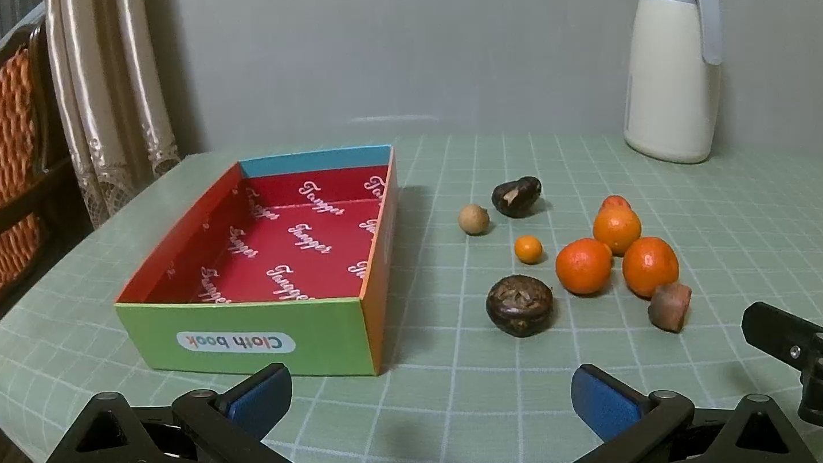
Prompt: Tell me how wide the round dark brown wrinkly fruit near column 520, row 302 is. Use centimetres. A rough figure will do.
Response: 4 cm

Prompt: Tell me how far it is between the round dark brown wrinkly fruit near column 520, row 302 and the box near column 275, row 268. Use centimetres. A rough figure will do.
Response: 20 cm

Prompt: Which would the camera see as farther away: the box near column 275, row 268 or the round dark brown wrinkly fruit near column 520, row 302?
Response: The box

